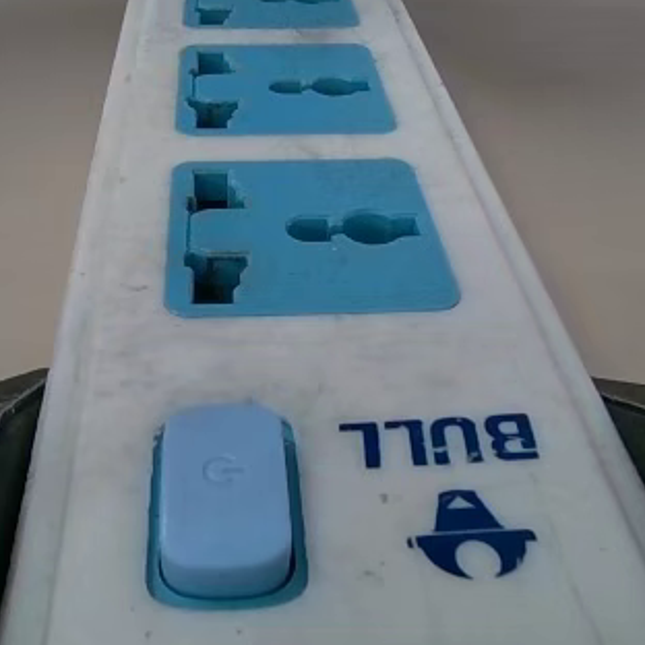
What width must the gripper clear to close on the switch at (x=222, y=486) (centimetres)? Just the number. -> 1.1
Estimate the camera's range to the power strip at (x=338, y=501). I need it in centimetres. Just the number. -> 6.8
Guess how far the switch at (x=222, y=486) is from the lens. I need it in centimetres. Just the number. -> 6.6
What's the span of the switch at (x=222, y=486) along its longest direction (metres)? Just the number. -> 0.016
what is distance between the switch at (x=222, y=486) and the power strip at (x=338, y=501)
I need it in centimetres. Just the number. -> 1.0
